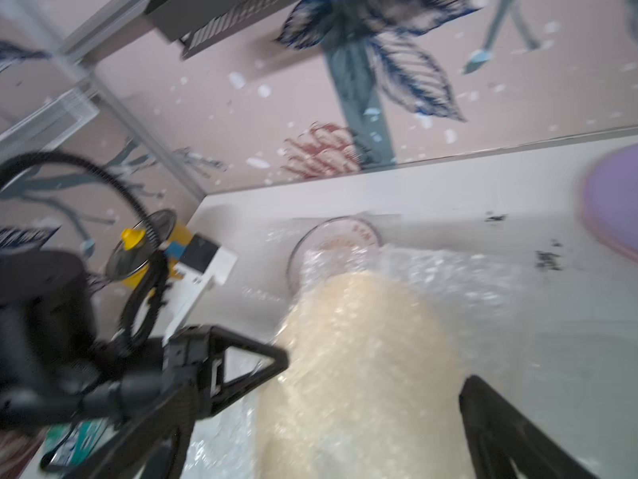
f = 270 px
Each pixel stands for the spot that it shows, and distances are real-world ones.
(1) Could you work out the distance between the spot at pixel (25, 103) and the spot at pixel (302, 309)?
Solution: 72.3cm
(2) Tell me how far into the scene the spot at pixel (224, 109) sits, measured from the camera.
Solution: 63.7cm
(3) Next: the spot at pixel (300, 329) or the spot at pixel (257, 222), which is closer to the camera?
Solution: the spot at pixel (300, 329)
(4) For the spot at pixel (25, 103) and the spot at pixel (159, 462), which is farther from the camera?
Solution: the spot at pixel (25, 103)
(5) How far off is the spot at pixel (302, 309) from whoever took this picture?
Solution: 28.5cm
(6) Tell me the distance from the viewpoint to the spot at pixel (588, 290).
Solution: 30.3cm
